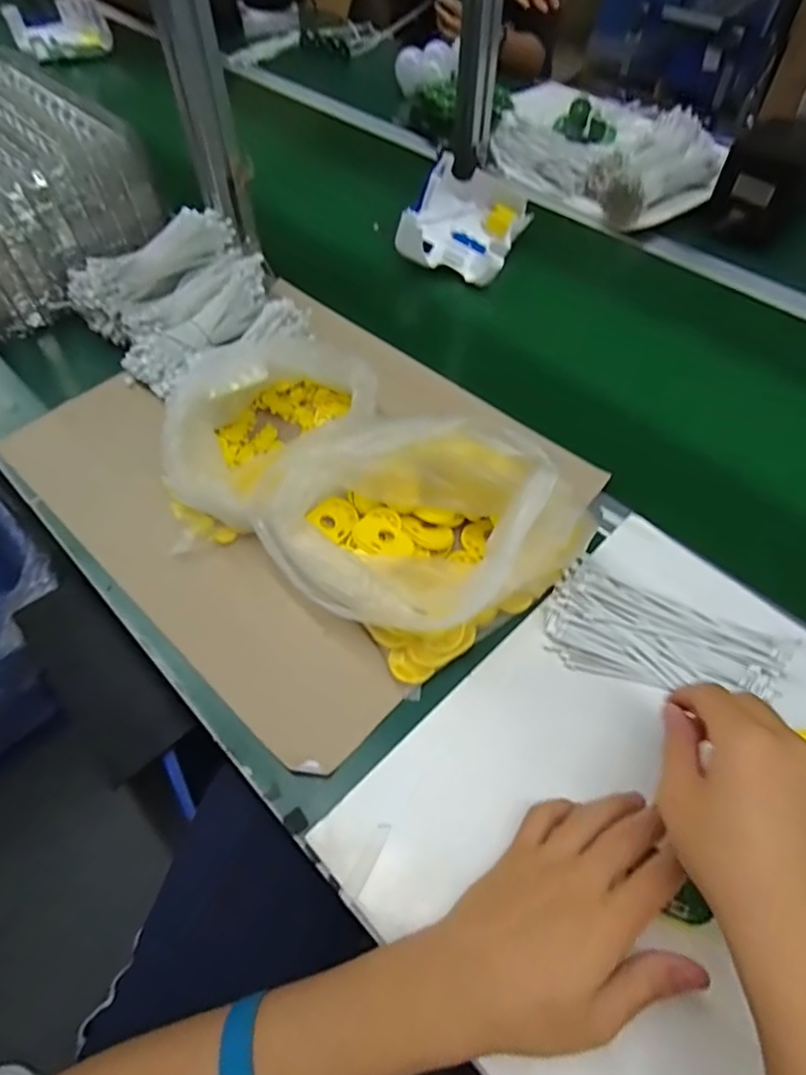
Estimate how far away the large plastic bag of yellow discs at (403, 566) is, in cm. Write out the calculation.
Edges: (314, 603), (528, 443)
Physical size ≈ 20.8 cm
Apparent size = √((528 - 314)² + (603 - 443)²) = 267 px
Focal length ≈ 580 px
Distance = focal length × physical size / apparent size = 580 × 20.8 / 267 = 45.2 cm
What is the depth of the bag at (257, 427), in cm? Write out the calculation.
Edges: (188, 535), (364, 364)
Physical size ≈ 22.6 cm
Apparent size = √((364 - 188)² + (535 - 364)²) = 245 px
Distance = focal length × physical size / apparent size = 580 × 22.6 / 245 = 53.5 cm
